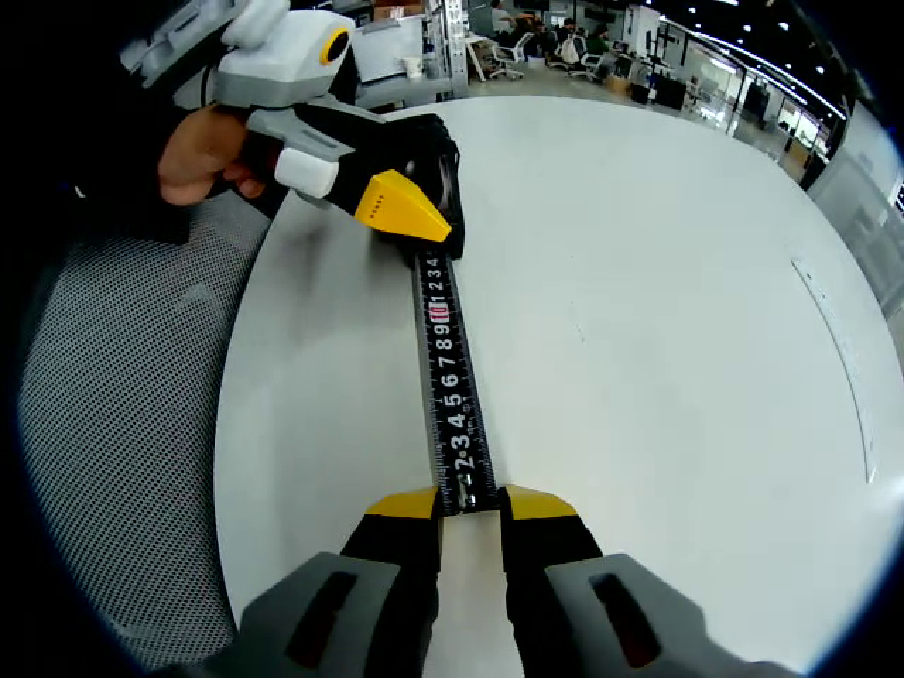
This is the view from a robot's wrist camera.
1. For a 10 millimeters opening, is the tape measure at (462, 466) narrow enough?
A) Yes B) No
B
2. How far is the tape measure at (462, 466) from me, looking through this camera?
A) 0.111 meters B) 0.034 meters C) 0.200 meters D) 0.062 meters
A
